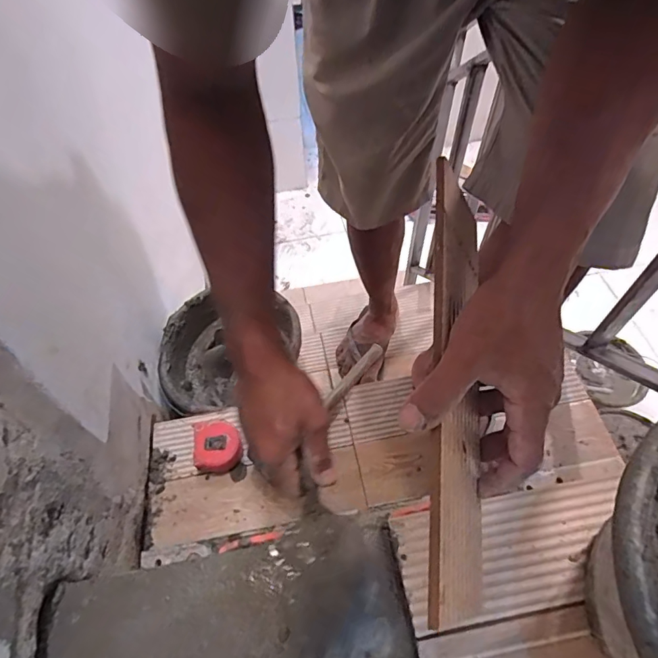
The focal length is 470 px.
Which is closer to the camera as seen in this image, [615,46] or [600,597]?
[615,46]

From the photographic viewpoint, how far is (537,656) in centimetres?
40.1

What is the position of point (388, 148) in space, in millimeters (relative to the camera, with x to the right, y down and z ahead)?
(81, -244, 633)

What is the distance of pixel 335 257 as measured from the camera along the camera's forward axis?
2182 mm

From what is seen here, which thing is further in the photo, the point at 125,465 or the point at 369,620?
the point at 125,465

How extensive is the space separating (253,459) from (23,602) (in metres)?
0.355

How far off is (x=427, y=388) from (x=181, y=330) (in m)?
0.714

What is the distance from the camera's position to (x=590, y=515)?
458mm

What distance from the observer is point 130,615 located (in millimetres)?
430

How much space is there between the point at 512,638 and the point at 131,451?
0.515 m

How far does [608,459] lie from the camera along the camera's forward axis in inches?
28.98

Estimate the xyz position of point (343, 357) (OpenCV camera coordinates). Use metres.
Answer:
(0.033, 0.063, 1.049)

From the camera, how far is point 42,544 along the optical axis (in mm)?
428

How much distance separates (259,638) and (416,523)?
177 mm

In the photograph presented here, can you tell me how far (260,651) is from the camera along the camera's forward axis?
415mm

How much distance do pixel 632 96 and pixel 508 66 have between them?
16.6cm

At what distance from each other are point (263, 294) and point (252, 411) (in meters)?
0.106

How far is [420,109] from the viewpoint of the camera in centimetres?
58.7

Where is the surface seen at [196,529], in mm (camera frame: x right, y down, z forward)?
(-193, 292, 680)

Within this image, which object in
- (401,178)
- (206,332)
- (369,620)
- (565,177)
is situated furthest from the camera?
(206,332)

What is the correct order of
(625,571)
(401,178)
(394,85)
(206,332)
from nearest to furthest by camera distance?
1. (625,571)
2. (394,85)
3. (401,178)
4. (206,332)

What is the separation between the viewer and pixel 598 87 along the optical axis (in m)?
0.315

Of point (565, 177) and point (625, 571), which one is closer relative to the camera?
point (625, 571)
